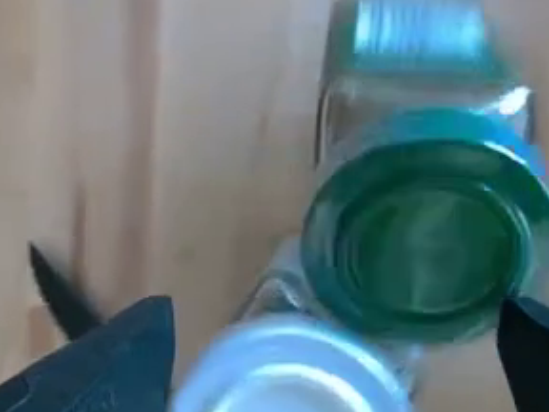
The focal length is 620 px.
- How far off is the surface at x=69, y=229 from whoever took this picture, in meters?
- About 0.218 meters
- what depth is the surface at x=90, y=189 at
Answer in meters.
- About 0.216 meters
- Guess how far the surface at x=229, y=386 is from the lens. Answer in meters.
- About 0.106 meters
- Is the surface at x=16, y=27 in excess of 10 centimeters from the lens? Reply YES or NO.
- YES
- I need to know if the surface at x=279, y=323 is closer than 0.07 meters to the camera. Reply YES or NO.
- NO
